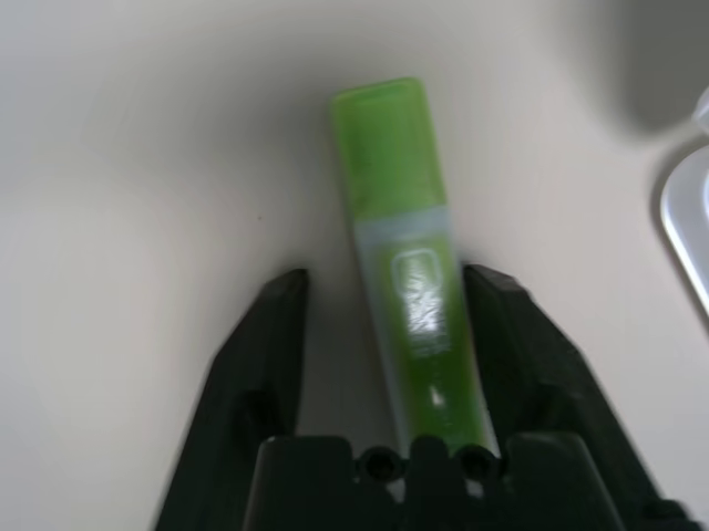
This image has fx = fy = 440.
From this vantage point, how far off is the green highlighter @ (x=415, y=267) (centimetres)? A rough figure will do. Approximately 10 centimetres
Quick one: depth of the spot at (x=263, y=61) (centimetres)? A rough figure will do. Approximately 11 centimetres
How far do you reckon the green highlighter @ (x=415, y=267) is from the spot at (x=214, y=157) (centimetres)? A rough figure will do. Approximately 6 centimetres
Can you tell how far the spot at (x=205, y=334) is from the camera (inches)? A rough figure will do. Approximately 5 inches
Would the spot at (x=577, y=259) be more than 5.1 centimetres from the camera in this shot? Yes
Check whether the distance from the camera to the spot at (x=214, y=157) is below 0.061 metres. No
